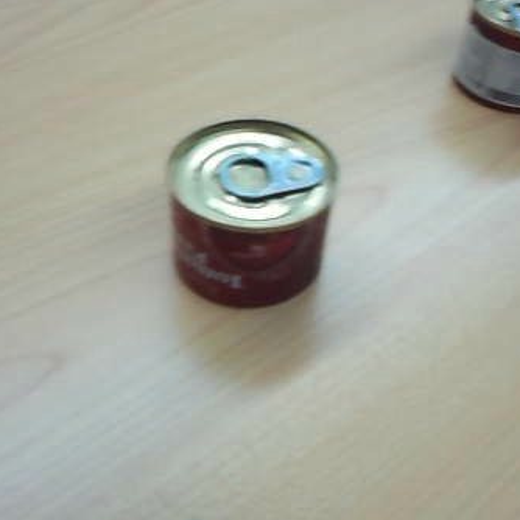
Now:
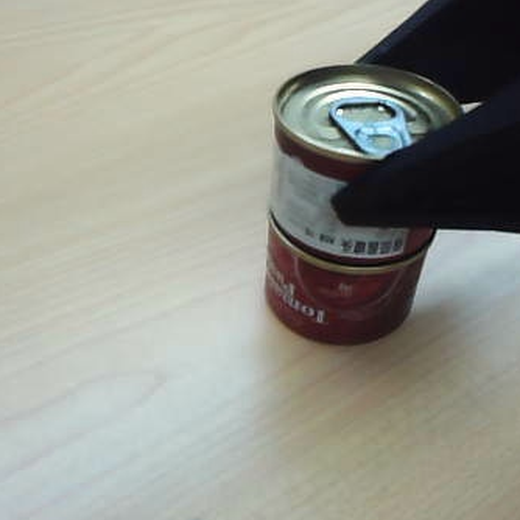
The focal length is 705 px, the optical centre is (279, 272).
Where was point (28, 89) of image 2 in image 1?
out of view
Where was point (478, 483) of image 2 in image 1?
[384, 443]
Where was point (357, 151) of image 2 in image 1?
moved
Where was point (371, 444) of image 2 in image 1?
[276, 412]
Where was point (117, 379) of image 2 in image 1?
[10, 364]
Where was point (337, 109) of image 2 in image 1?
moved
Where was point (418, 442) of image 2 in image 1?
[324, 407]
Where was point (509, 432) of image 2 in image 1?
[416, 390]
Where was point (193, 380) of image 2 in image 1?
[92, 360]
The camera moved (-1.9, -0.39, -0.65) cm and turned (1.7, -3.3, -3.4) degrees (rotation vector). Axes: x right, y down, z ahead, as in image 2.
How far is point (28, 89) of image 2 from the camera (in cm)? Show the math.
In image 1: out of view, so can't triangulate
Depth by eye ~ 34.1 cm
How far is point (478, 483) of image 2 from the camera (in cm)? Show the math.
In image 1: (384, 443)
Lens distortion: small
Corrected for the turn = (384, 443) rotated by (-1.7, 3.3, 3.4) degrees = (416, 474)
Parallax in x = 416 - 478 = -62 px
Pixels from centre = 416 - 279 = 137 px
Depth = (focal length * move right - pixels from centre * move ahead) / parallax = (705 * (-1.9) - 137 * (-0.65)) / (-62) = (-1339.5 - (-89.05)) / (-62) = -1250.45 / (-62) = 20.2 cm
